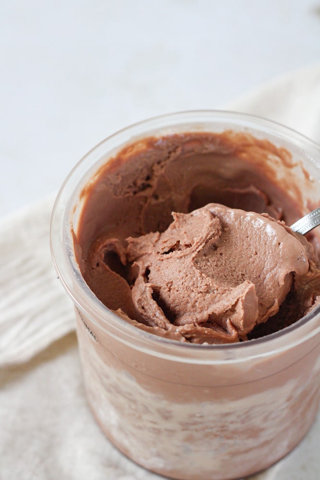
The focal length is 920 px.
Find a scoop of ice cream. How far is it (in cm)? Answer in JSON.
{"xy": [215, 271], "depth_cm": 30.2}
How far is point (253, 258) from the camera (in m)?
0.30
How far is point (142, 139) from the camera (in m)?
0.34
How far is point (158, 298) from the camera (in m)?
0.30
